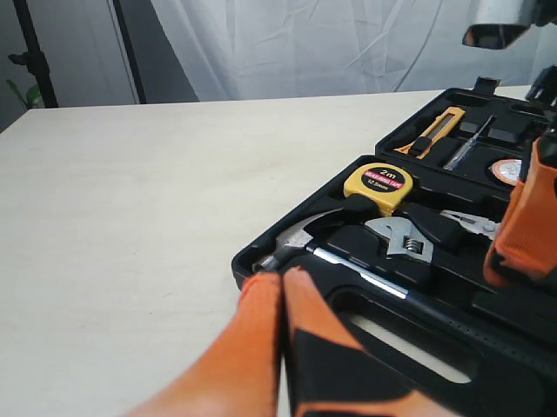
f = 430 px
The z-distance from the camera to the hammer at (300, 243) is fourteen inches.
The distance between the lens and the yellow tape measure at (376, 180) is sixteen inches.
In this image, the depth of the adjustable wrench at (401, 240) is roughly fourteen inches.
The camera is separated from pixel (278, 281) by four inches.
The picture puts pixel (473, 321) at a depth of eleven inches.
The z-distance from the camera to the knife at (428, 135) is twenty inches.
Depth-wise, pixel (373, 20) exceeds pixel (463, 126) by eleven inches.
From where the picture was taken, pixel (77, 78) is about forty-seven inches away.
